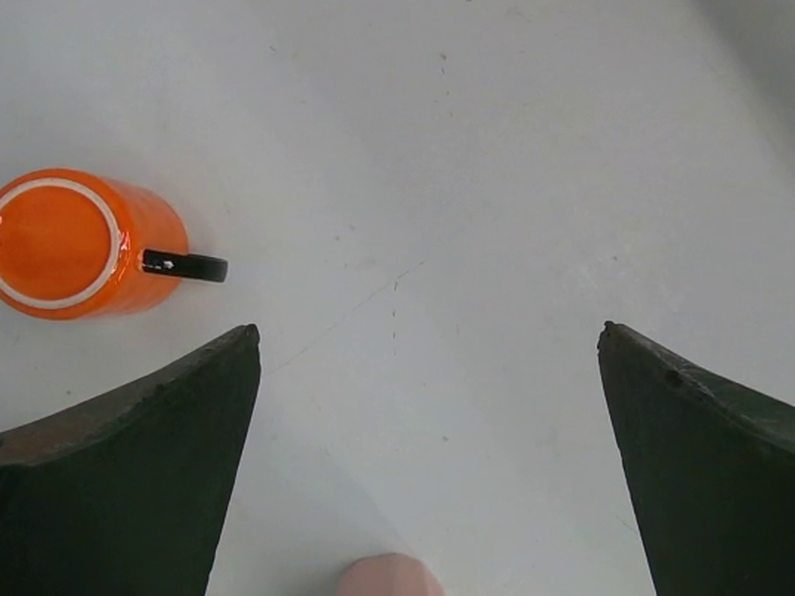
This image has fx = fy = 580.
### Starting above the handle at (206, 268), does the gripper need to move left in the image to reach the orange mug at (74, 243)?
yes

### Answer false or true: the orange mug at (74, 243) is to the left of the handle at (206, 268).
true

